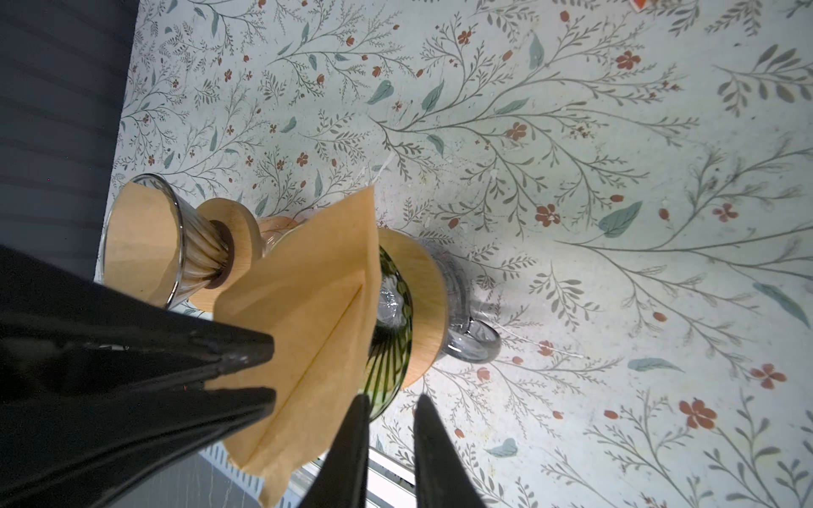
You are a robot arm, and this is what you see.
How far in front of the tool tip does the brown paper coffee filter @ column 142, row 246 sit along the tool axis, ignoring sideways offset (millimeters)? 133mm
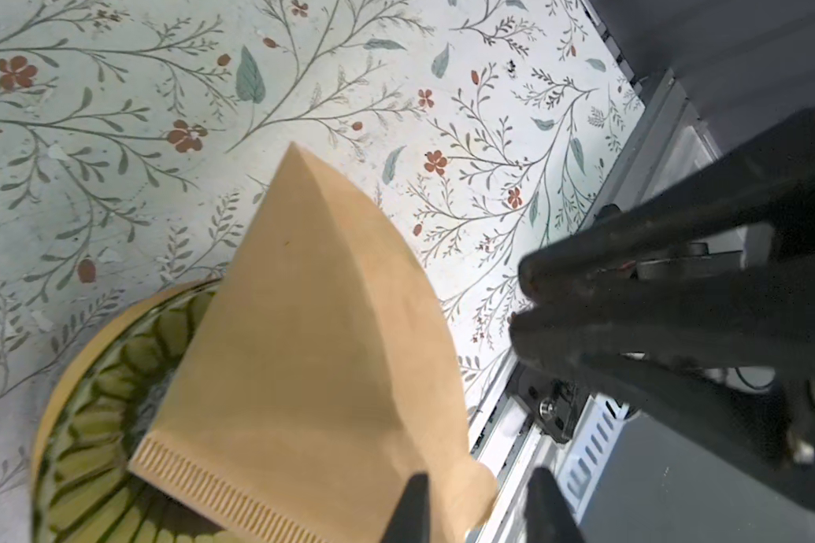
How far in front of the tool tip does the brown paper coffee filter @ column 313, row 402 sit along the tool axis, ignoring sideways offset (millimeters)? 32mm
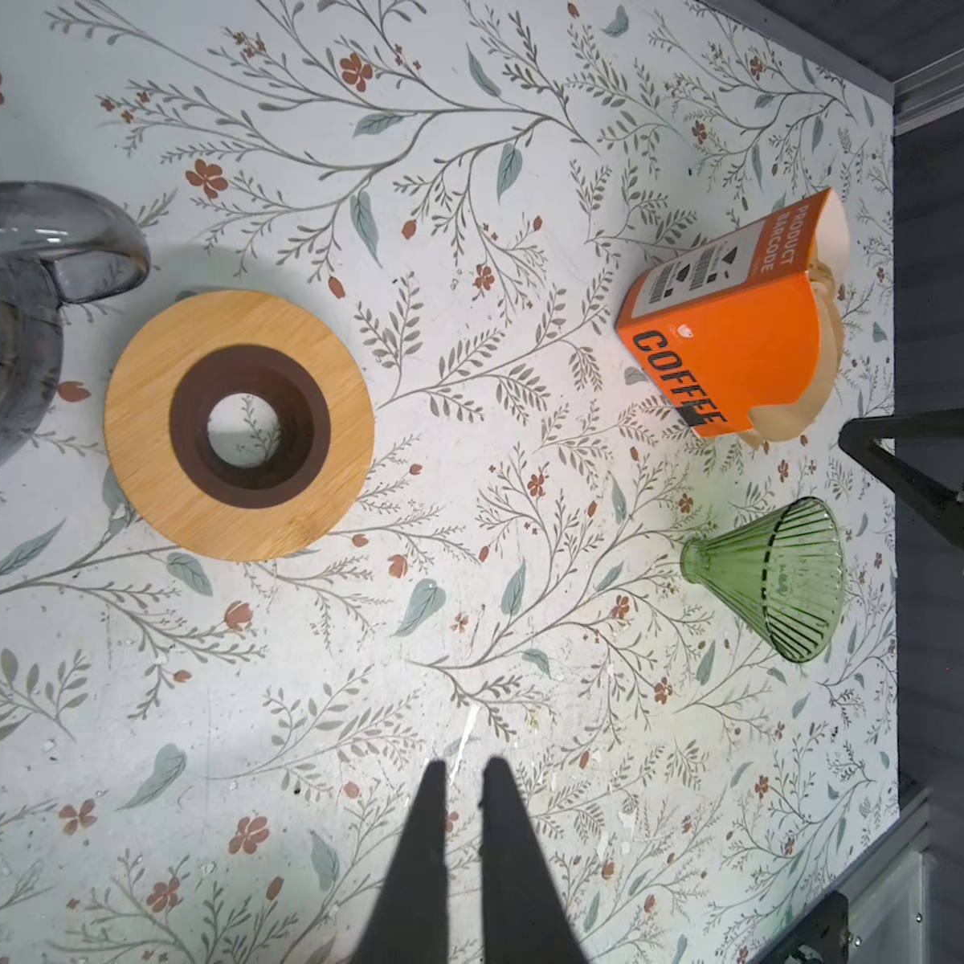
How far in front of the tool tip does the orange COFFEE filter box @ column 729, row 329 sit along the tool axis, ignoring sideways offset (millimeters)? 241mm
